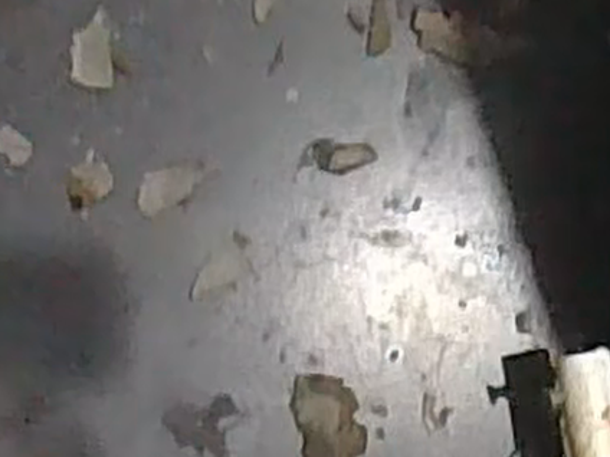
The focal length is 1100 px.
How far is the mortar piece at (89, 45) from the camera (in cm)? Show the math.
Opposite edges: (100, 8), (99, 91)
True span ≈ 3.4 cm
Apparent span = √((100 - 99)² + (91 - 8)²) = 83 px
Distance from the camera = focal length · true span / apparent span = 1100 · 3.4 / 83 = 45.1 cm
